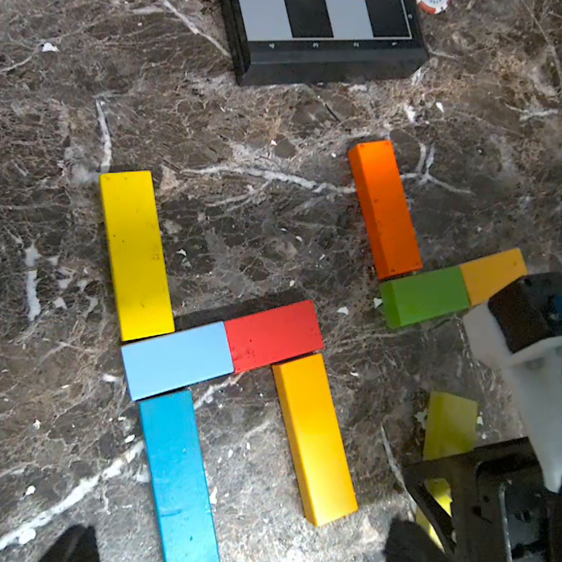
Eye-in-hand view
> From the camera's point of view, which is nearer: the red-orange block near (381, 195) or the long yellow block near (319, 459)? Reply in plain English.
Weighing the red-orange block near (381, 195) against the long yellow block near (319, 459) for camera distance, the nearer is the long yellow block.
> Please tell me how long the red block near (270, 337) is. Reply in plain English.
The maximum extent of the red block near (270, 337) is roughly 5.7 cm.
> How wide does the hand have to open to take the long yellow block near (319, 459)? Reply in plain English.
For the long yellow block near (319, 459), the width is 3.2 cm.
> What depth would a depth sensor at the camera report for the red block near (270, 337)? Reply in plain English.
The camera sees the red block near (270, 337) at a depth of 27.0 cm.
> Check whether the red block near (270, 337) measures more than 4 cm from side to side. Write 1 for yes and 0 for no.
0
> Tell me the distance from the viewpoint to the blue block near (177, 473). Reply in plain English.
From the viewpoint of this photo, the blue block near (177, 473) is 24.3 cm away.
